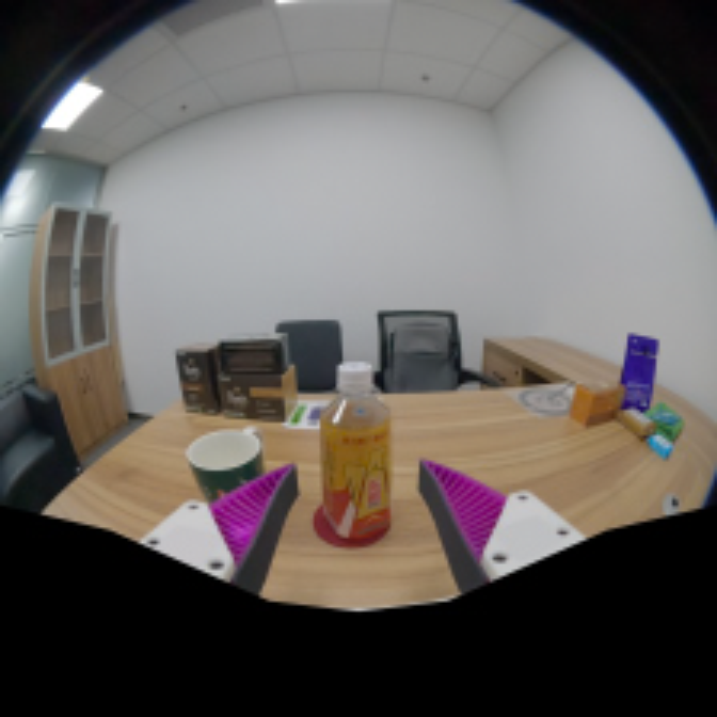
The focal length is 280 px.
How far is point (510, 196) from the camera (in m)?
1.594
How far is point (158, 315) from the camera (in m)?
1.650
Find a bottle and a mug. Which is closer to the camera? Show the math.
Bottle: pixel (353, 427), depth ≈ 21.9 cm
Mug: pixel (225, 452), depth ≈ 30.9 cm
Compare the depths: 21.9 < 30.9
Answer: bottle
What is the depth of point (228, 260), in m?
1.614
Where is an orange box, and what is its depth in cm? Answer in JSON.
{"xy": [593, 404], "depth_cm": 41.4}
